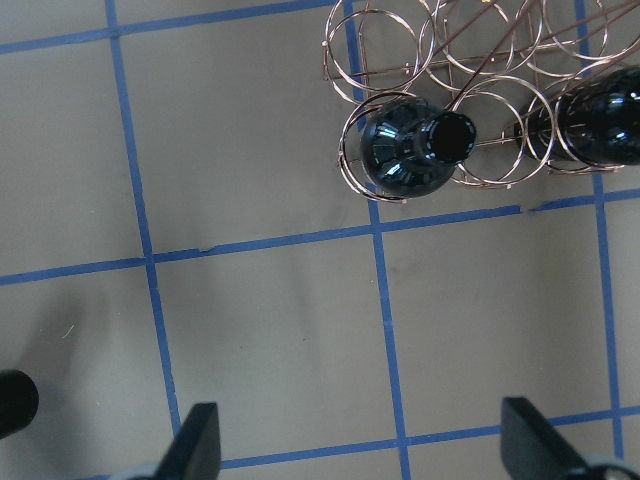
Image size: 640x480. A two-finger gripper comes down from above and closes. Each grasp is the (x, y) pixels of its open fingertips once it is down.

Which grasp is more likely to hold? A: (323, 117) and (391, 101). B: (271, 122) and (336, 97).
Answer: A

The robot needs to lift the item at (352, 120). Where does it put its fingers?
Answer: [[333, 118], [383, 113]]

